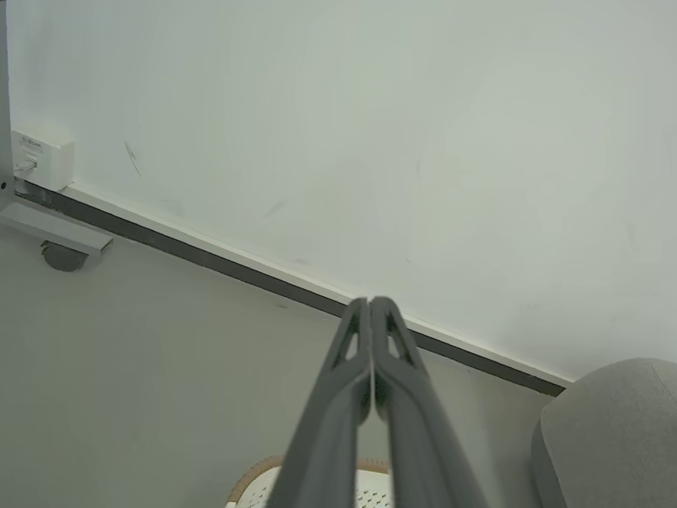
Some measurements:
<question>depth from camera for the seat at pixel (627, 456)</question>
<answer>around 48.2 cm</answer>
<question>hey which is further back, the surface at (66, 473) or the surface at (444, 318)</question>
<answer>the surface at (444, 318)</answer>
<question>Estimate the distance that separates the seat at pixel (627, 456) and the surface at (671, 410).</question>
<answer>around 9.0 cm</answer>
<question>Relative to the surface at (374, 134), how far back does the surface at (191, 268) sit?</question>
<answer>around 14.8 cm</answer>
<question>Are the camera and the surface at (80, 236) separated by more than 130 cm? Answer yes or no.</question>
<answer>no</answer>
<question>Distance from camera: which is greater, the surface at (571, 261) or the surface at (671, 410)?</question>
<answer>the surface at (571, 261)</answer>
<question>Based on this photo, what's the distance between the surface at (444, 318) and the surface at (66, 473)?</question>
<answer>around 69.1 cm</answer>
